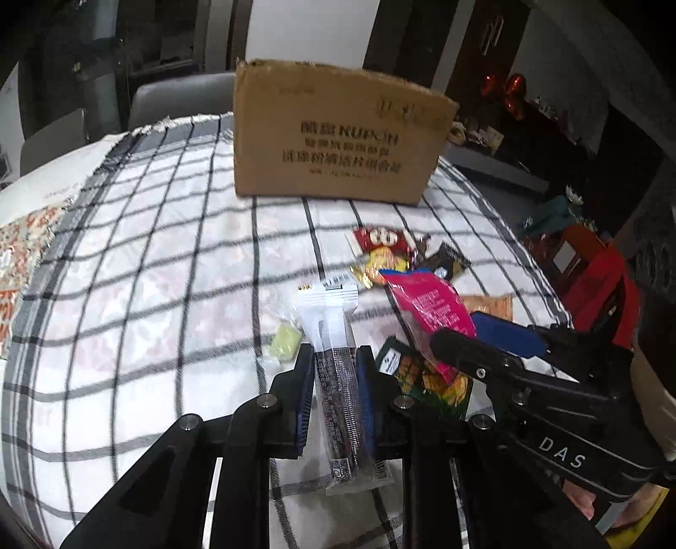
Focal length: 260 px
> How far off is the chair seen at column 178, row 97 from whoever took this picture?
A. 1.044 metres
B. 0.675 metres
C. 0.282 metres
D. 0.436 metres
D
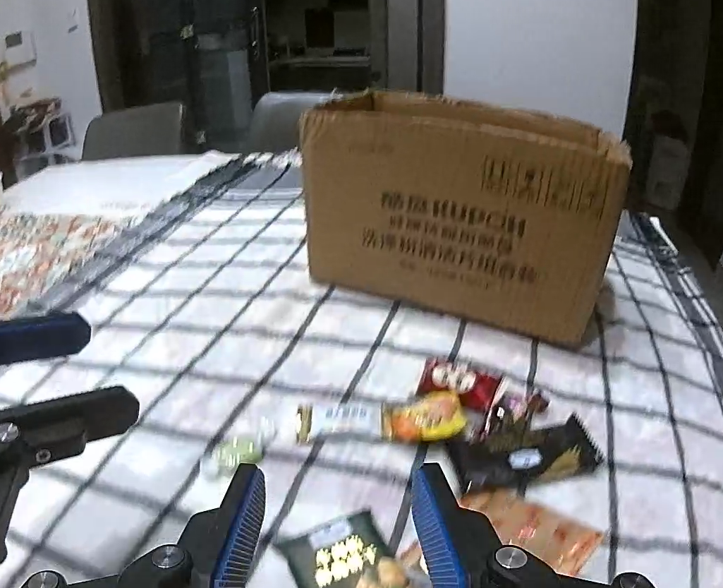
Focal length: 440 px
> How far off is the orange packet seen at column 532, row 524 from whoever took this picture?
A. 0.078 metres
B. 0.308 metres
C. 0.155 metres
C
